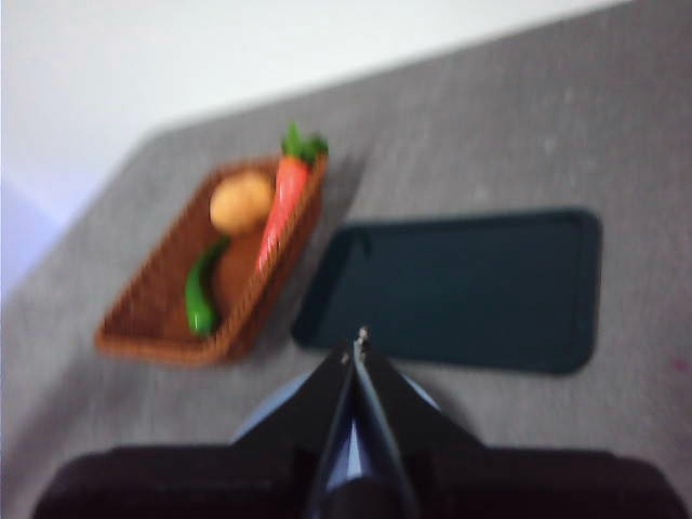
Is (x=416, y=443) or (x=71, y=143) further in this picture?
(x=71, y=143)

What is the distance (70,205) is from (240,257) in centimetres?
98.4

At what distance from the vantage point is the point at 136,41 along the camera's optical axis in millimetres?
865

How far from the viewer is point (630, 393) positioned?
32.4 centimetres

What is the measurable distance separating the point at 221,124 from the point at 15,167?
70.4cm

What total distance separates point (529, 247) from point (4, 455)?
61.3 centimetres

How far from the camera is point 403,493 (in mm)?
74

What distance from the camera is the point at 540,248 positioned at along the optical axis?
0.422 m

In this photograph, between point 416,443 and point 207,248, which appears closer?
point 416,443

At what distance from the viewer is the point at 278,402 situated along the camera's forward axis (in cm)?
43.6

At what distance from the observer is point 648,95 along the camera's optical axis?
1.595 feet

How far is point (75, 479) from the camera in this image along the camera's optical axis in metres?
0.053

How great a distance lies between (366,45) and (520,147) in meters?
0.359

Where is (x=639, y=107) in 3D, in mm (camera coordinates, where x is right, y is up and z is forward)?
(279, 148, 481)

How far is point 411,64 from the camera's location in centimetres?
74.3

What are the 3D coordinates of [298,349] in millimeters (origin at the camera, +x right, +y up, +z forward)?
(-54, -88, 469)

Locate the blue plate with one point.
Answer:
(340, 458)
